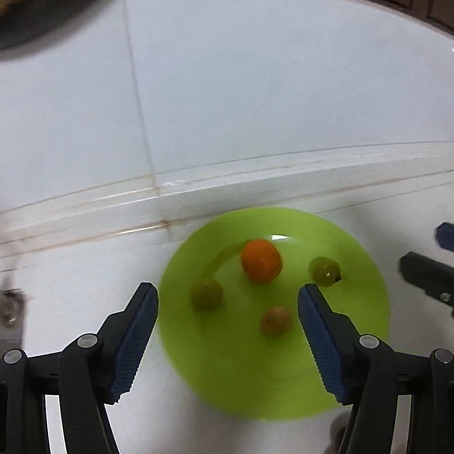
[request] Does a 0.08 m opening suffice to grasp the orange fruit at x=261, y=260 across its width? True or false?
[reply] true
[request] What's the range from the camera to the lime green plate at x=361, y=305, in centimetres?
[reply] 23.4 cm
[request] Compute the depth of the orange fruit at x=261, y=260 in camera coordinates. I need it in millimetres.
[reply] 239 mm
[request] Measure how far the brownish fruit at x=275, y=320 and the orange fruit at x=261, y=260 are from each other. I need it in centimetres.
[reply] 5.5 cm
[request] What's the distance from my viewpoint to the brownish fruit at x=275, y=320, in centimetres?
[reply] 21.5 cm
